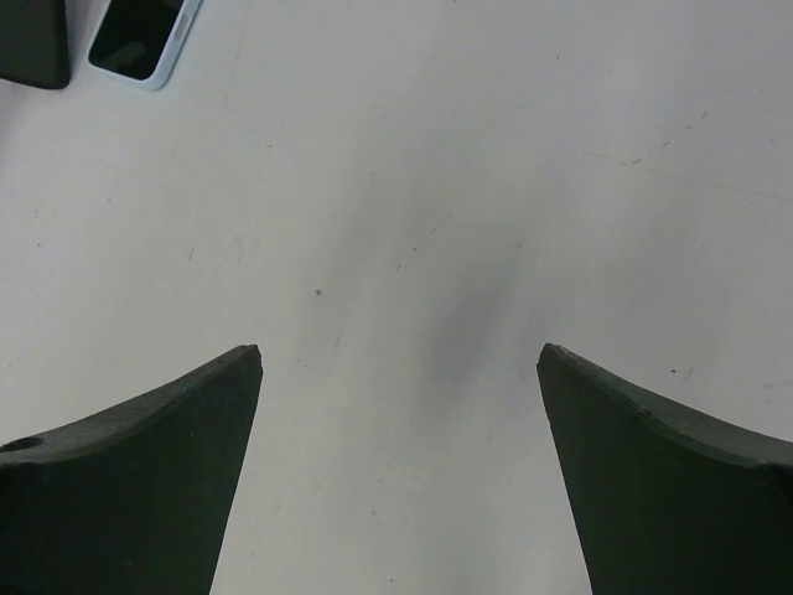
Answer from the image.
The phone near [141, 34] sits 14.6 inches from the gripper's fingertips.
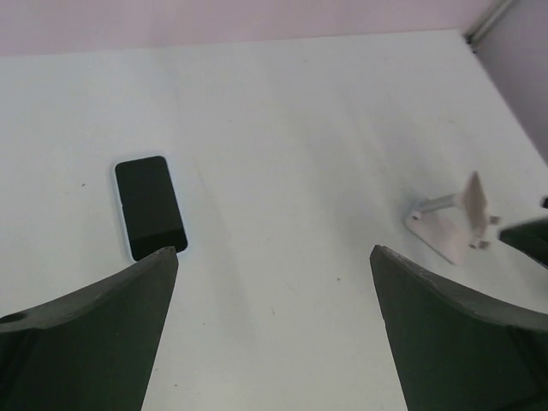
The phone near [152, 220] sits 12.8 inches from the gripper's fingertips.
